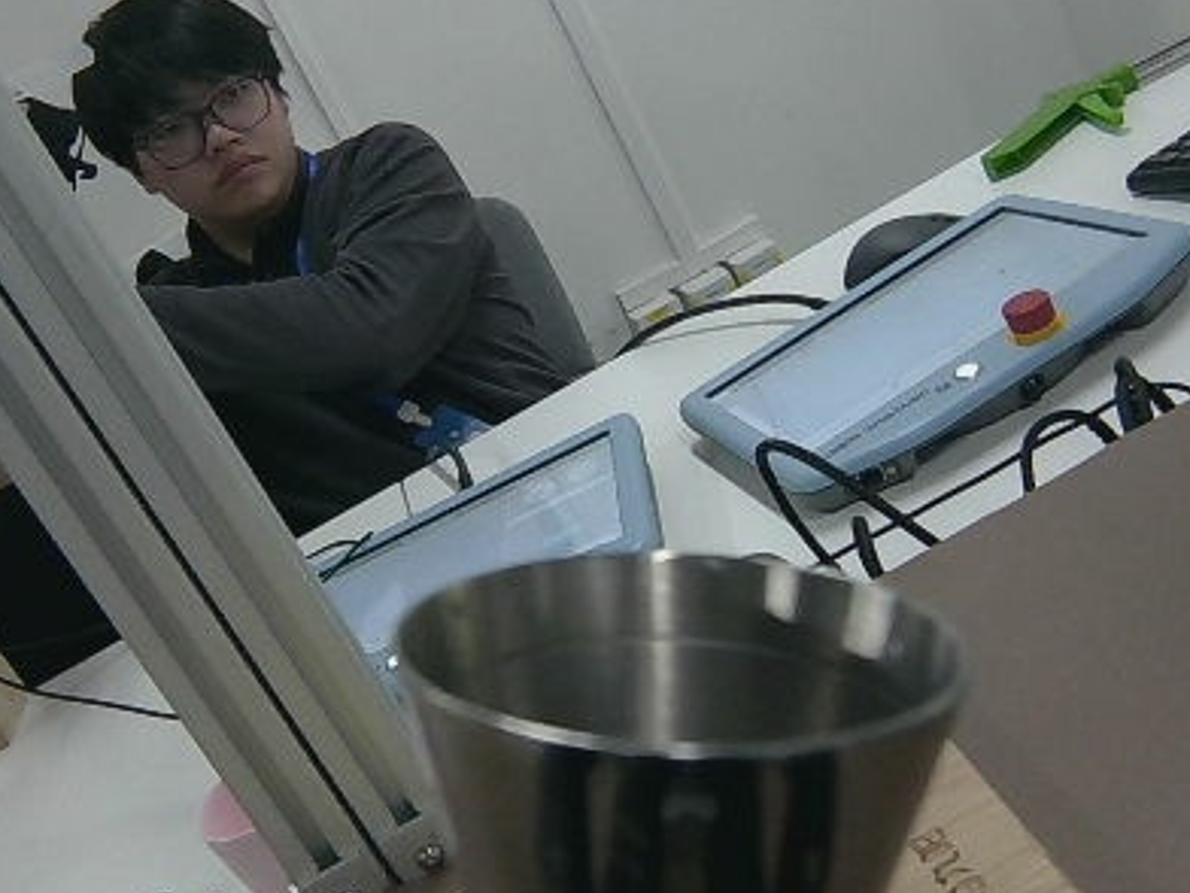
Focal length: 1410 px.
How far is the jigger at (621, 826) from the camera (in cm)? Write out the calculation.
Actual size ≈ 4.4 cm
Edges: (450, 826), (909, 826)
Apparent size = 909 - 450 = 459 px
Distance = focal length × actual size / apparent size = 1410 × 4.4 / 459 = 13.5 cm
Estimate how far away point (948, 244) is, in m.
1.010
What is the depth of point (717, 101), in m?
2.442
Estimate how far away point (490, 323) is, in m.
1.392
